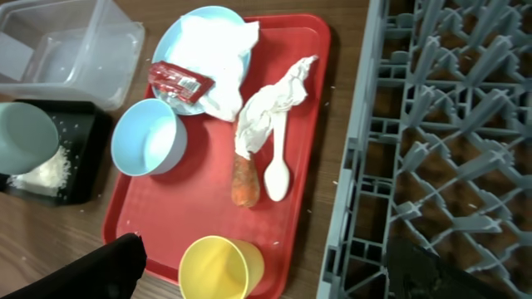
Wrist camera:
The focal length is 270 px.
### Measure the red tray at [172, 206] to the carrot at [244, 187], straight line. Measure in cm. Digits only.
13.6

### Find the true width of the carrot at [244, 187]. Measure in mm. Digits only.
32

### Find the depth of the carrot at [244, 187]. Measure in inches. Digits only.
13.0

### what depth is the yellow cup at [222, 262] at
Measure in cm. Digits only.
31.2

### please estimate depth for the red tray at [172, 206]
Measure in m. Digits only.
0.399

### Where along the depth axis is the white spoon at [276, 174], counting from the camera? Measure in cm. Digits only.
34.9

